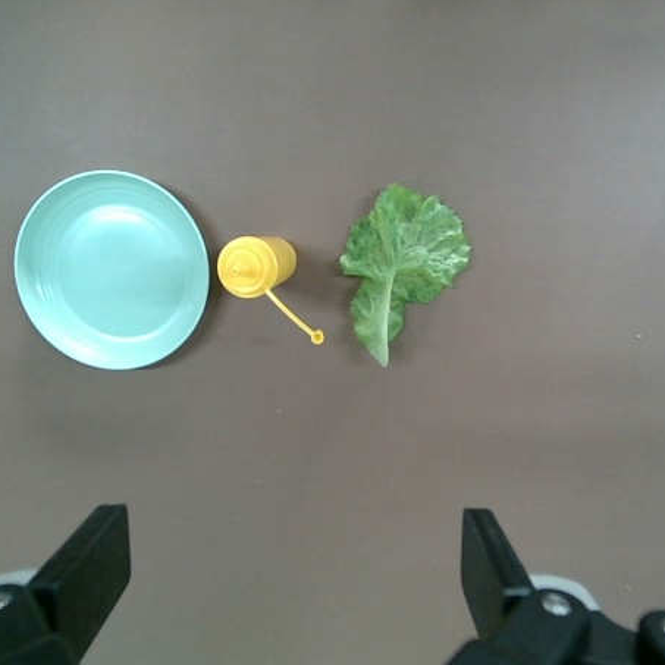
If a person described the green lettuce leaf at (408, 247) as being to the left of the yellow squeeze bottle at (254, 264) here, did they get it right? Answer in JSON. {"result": "no"}
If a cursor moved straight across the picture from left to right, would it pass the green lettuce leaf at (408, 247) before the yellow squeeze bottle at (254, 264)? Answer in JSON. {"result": "no"}
